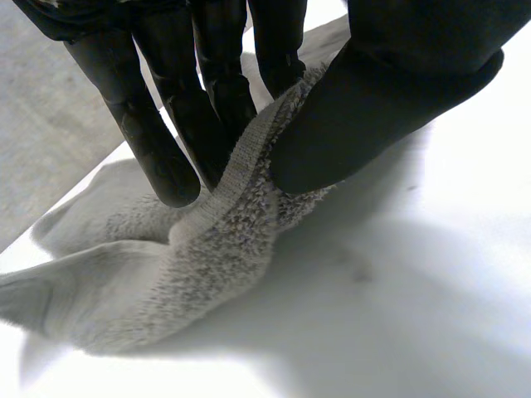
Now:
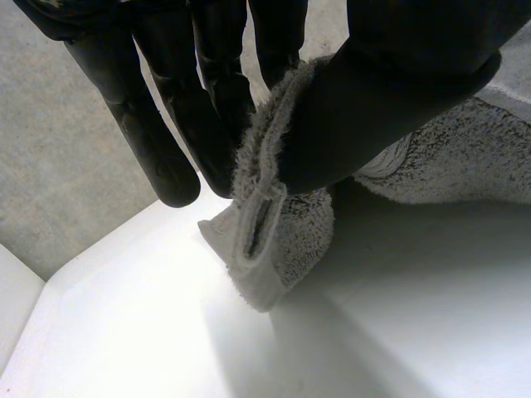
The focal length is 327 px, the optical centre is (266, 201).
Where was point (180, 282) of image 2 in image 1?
out of view
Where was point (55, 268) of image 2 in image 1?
out of view
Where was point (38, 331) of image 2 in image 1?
out of view
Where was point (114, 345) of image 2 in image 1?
out of view
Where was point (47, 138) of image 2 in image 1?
out of view
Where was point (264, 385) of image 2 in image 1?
out of view
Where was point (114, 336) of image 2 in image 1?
out of view
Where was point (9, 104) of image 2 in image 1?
out of view
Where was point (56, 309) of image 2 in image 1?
out of view
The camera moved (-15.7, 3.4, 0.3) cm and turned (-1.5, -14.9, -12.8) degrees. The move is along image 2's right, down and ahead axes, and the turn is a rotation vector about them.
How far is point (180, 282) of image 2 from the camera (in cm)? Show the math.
Match in image 1: out of view, so can't triangulate
Depth by eye ≈ 35.8 cm
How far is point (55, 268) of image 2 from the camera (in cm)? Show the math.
Match in image 1: out of view, so can't triangulate
Depth by eye ≈ 65.3 cm
